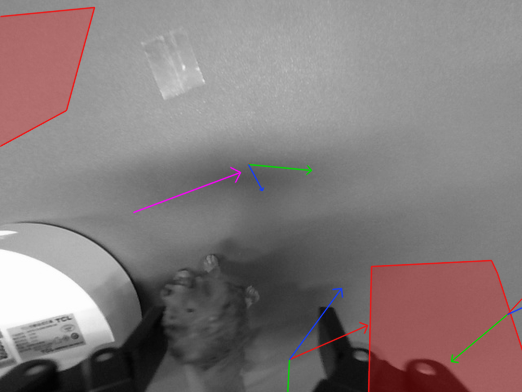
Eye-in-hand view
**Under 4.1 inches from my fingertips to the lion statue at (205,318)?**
yes

